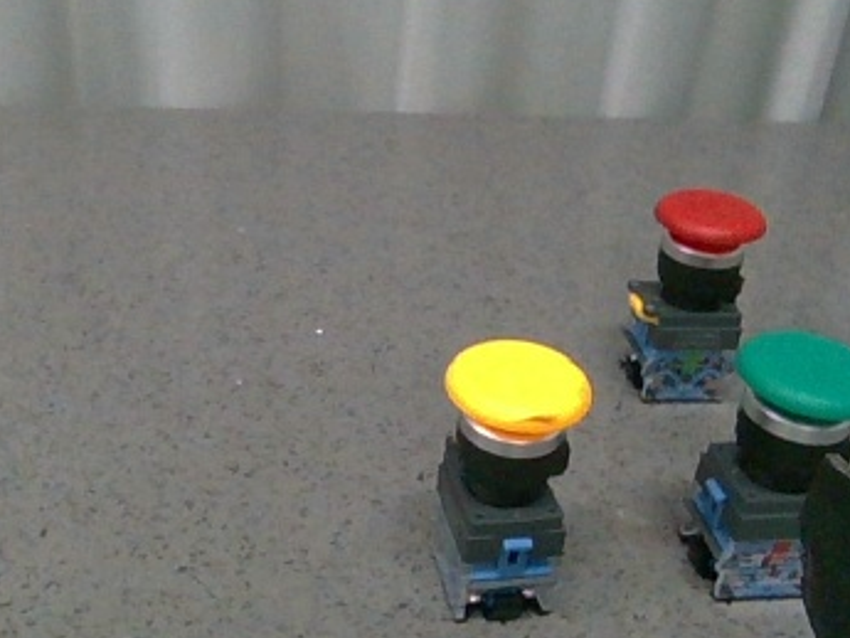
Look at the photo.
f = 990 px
nearer to end effector the yellow cap at (516,387) vs the green button: the yellow cap
